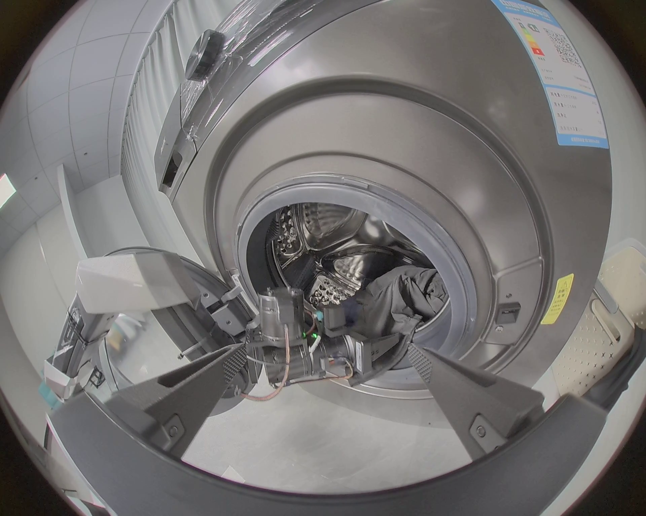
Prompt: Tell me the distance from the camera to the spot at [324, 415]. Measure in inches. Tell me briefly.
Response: Estimated at 17.8 in.

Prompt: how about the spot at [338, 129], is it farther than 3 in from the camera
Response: Yep

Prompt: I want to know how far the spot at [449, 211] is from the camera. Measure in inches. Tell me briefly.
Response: Somewhere near 4.1 in.

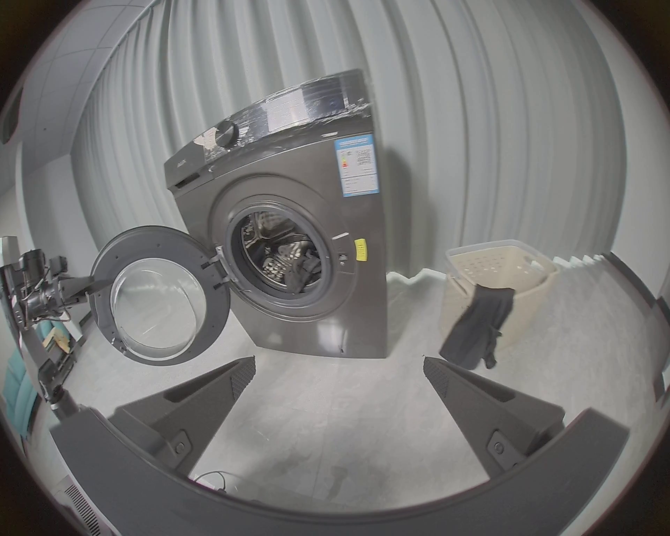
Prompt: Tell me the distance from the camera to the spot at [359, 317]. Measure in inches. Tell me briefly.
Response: Estimated at 20.7 in.

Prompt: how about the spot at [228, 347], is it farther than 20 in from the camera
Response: Yep

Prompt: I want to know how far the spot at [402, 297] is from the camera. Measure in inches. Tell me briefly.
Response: Somewhere near 36.5 in.

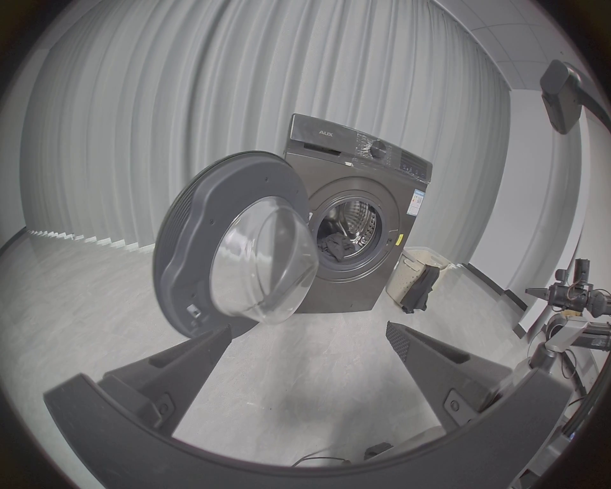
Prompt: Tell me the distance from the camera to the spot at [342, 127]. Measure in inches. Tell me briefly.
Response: Estimated at 17.6 in.

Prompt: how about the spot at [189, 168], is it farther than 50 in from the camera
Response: Nope

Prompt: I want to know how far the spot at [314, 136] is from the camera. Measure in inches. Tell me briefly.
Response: Somewhere near 17.4 in.

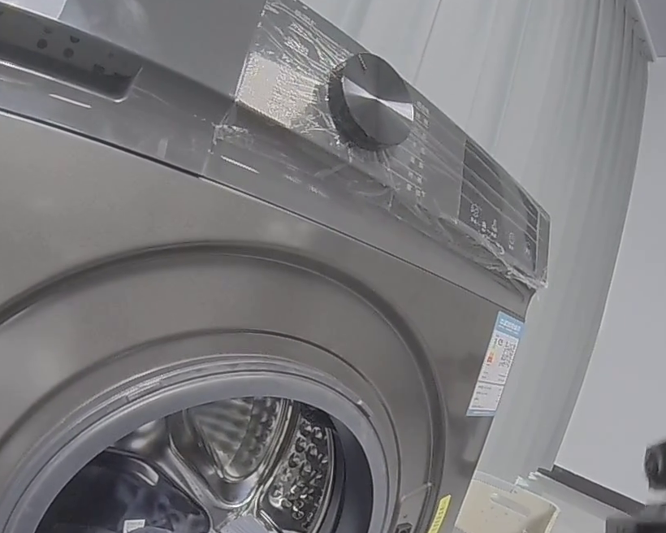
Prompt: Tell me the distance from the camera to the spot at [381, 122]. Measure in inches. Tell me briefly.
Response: Estimated at 9.9 in.

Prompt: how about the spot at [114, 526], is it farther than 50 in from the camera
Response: Nope

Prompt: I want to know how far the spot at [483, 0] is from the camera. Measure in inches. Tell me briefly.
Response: Somewhere near 46.5 in.

